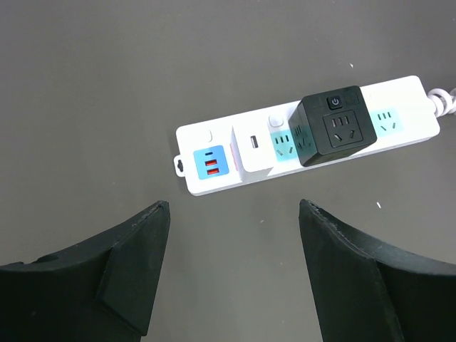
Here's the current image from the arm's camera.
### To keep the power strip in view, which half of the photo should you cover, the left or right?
left

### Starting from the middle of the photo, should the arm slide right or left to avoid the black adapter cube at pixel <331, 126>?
left

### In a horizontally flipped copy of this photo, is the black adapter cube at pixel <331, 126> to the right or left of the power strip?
right

